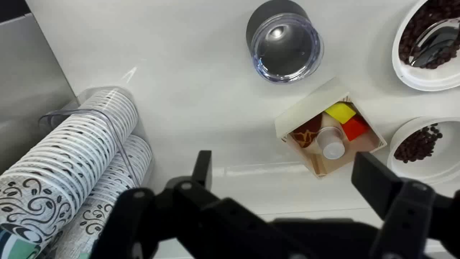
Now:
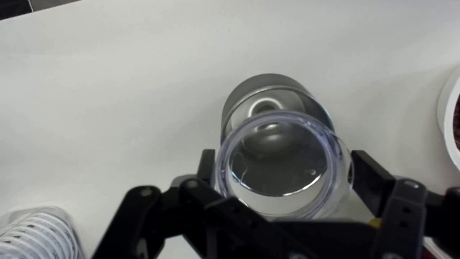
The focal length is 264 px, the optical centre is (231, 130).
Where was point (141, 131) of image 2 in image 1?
[185, 34]
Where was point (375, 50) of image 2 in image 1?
out of view
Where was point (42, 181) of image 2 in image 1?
[110, 68]
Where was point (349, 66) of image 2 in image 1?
out of view
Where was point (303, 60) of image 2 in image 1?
out of view
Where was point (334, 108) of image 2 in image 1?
[325, 27]
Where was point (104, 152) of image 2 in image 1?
[157, 49]
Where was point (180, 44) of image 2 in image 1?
out of view
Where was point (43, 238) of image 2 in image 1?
[119, 106]
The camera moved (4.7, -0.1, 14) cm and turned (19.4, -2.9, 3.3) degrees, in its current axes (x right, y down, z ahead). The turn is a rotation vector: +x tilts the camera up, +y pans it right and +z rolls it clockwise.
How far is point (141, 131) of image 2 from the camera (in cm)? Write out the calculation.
In image 1: (185, 34)
Lens distortion: small
With the camera's turn undone = (185, 34) rotated by (-19.4, 2.9, -3.3) degrees = (198, 130)
Disparity in x = 198 - 141 = 57 px
Pixels from centre = 198 - 231 = -33 px
Depth = (focal length * move right - pixels from centre * move ahead) / disparity = (264 * 4.7 - (-33) * 14) / 57 = (1240.8 - (-462)) / 57 = 1702.8 / 57 = 29.9 cm
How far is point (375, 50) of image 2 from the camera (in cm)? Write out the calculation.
In image 1: out of view, so can't triangulate
Estimated depth: about 26.4 cm
